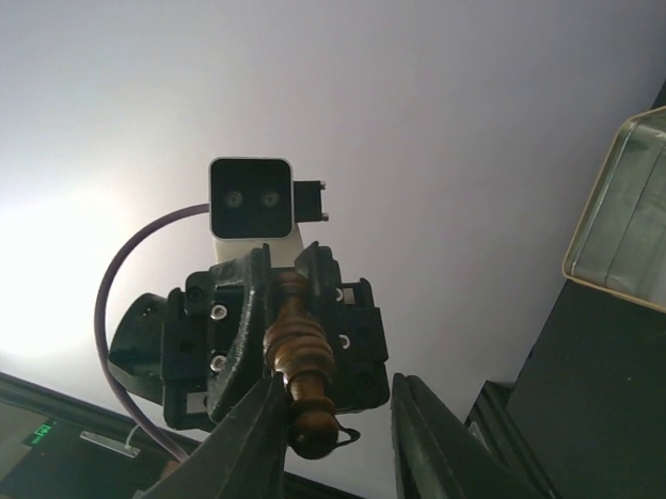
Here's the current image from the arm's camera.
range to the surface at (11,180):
646 millimeters
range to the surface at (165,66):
597 millimeters
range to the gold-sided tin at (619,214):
462 millimeters
